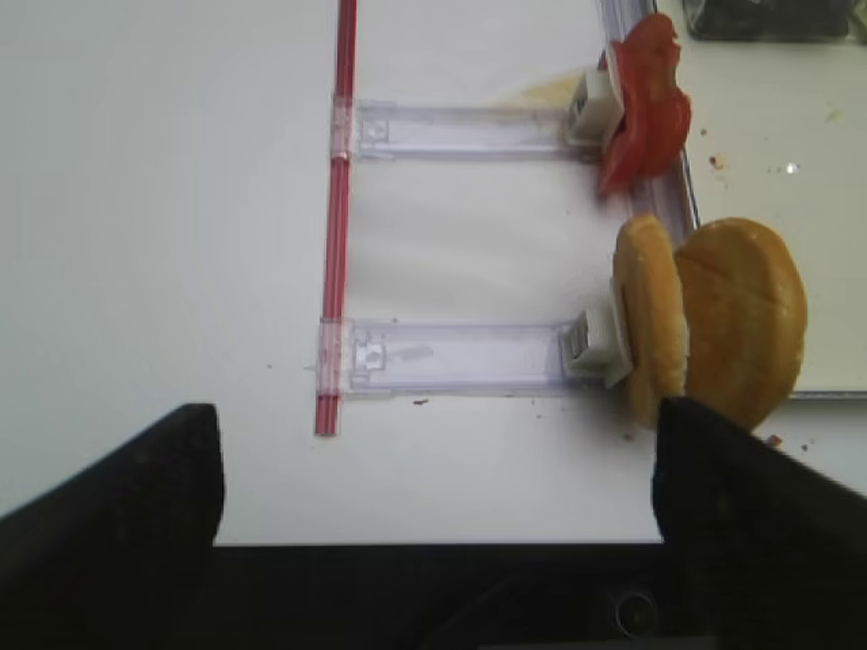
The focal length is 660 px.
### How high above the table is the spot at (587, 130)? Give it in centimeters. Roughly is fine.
2 centimeters

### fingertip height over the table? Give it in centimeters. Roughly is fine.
19 centimeters

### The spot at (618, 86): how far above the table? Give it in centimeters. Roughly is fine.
5 centimeters

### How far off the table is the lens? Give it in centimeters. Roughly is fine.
32 centimeters

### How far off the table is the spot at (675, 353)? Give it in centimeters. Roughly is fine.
9 centimeters

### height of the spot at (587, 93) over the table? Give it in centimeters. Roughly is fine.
4 centimeters

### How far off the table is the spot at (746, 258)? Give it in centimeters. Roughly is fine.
9 centimeters

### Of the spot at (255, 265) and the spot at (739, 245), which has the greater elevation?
the spot at (739, 245)

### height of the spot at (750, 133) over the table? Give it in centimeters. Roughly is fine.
0 centimeters

